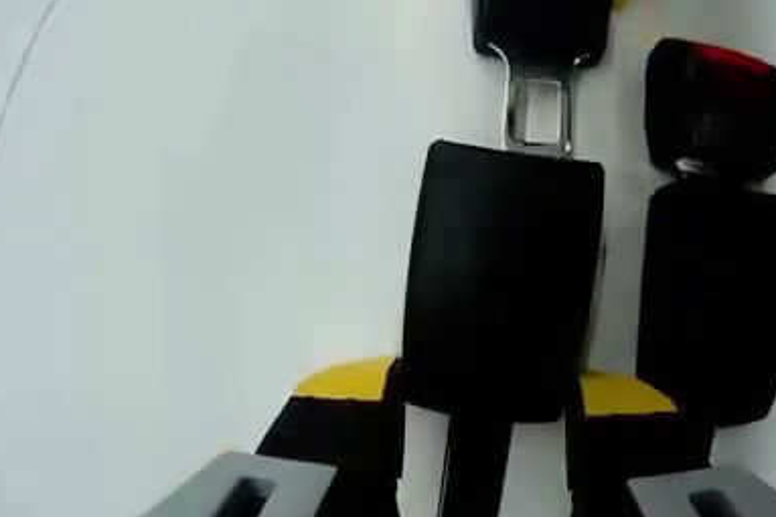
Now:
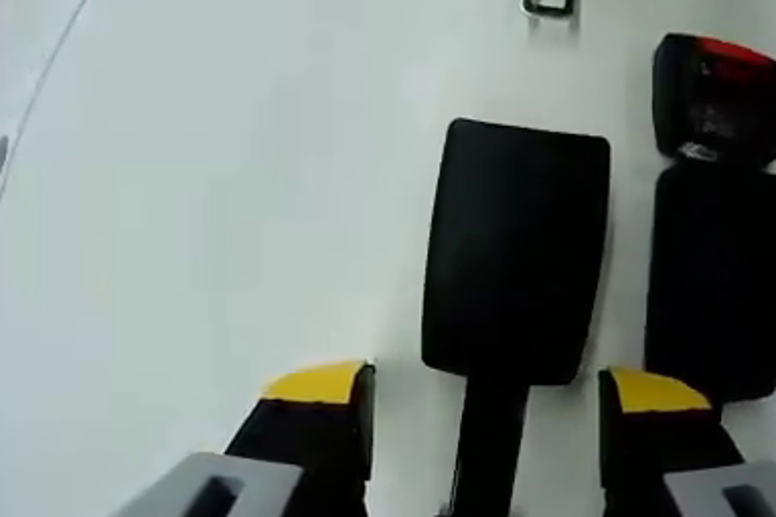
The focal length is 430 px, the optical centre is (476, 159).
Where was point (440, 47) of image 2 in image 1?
[421, 52]
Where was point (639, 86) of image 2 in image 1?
[631, 93]
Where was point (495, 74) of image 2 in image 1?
[479, 81]
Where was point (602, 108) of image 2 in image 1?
[593, 118]
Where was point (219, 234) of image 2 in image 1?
[194, 252]
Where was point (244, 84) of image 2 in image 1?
[216, 92]
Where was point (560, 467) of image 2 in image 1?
[549, 489]
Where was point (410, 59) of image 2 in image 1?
[388, 65]
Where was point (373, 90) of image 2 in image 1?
[350, 99]
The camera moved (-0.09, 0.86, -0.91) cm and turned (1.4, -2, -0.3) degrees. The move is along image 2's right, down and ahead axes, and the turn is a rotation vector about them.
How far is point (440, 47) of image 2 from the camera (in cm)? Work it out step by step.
Same point in image 1: (421, 52)
Lens distortion: small
With the camera's turn undone = (421, 52) rotated by (-1.4, 2, 0.3) degrees = (437, 63)
Parallax in y = 63 - 47 = 16 px
Pixels from centre = 63 - 159 = -96 px
Depth = (focal length × move down - pixels from centre × move ahead) / parallax = (430 × 0.86 - (-96) × (-0.91)) / 16 = (369.8 - 87.36) / 16 = 282.44 / 16 = 17.7 cm
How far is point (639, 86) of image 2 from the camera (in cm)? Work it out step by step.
Same point in image 1: (631, 93)
Lens distortion: too large to triangulate
Estimated depth ≈ 16.4 cm
